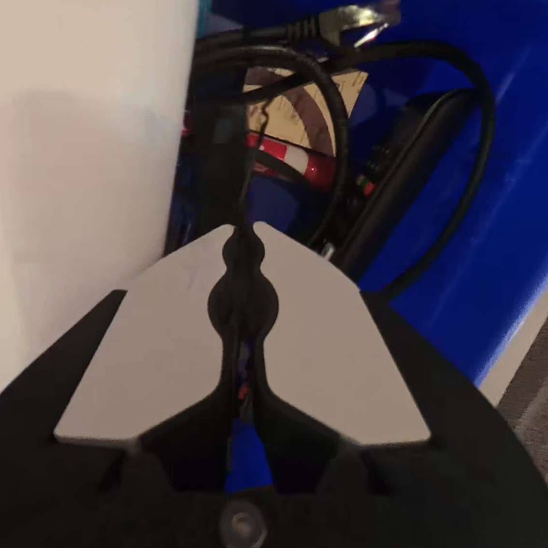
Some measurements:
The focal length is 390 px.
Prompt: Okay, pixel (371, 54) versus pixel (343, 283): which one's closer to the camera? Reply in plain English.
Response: Looks like pixel (343, 283).

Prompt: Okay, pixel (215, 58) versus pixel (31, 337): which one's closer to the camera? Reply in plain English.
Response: Looks like pixel (31, 337).

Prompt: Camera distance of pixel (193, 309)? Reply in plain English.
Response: 8.9 cm from the camera.

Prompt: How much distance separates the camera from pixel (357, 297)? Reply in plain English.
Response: Roughly 9.5 cm from the viewpoint.

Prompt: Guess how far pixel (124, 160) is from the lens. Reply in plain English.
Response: I'd say 8.6 cm.

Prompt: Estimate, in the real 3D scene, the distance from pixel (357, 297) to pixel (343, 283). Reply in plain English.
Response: Close to 0.6 cm.

